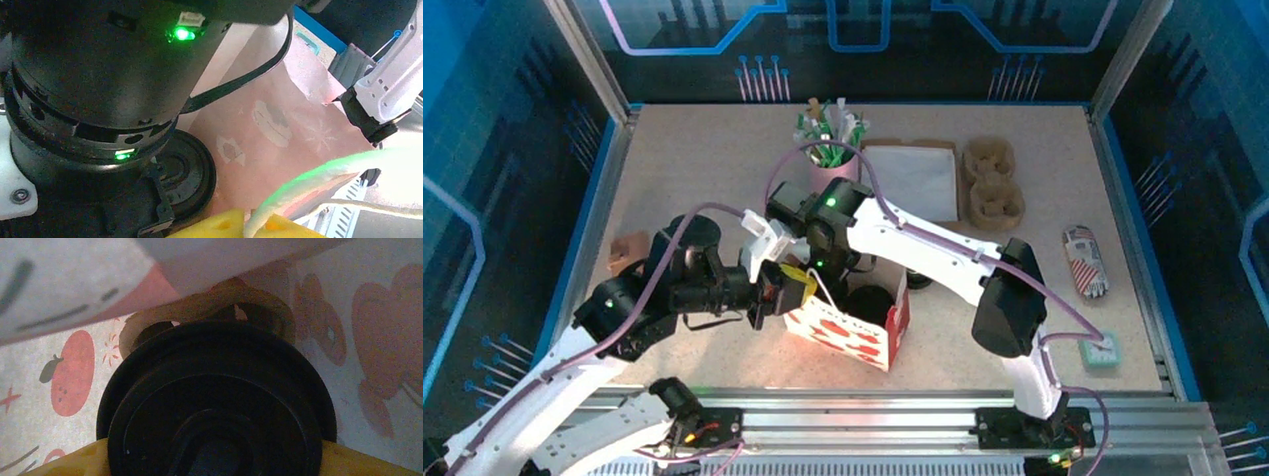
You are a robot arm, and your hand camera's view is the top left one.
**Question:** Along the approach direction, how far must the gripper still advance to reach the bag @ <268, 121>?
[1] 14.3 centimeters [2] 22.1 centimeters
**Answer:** 1

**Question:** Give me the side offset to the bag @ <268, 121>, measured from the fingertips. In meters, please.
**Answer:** 0.015 meters right

